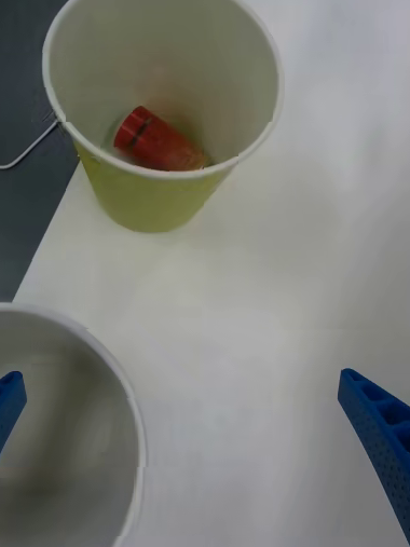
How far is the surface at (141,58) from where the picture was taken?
46.0 cm.

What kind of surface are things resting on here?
A plain white surface

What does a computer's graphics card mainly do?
It mainly processes and renders the images shown on a screen.

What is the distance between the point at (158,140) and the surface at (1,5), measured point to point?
141.1 cm.

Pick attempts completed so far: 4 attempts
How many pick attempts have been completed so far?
So far, 4 attempts have been completed.

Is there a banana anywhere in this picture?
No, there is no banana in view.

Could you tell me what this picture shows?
Two open, cup-like containers sit on a white surface, one yellowish-green outside with a red cylindrical object in it, while blue gripper fingers show at the edges.

